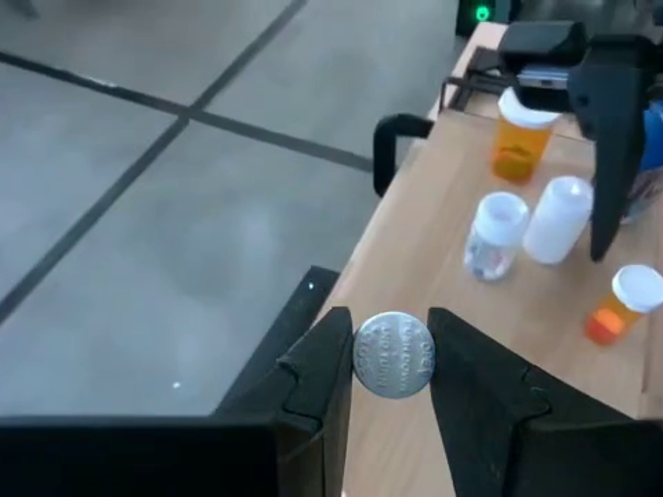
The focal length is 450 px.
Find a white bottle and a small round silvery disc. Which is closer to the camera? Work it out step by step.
White bottle: pixel (561, 218), depth ~ 28.9 cm
Small round silvery disc: pixel (391, 340), depth ~ 9.8 cm
Depths: 9.8 < 28.9
Answer: small round silvery disc
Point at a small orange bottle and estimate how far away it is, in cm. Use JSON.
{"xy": [640, 291], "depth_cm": 24.3}
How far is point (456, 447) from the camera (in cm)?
8.6
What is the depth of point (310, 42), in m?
2.34
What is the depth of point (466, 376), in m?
0.08
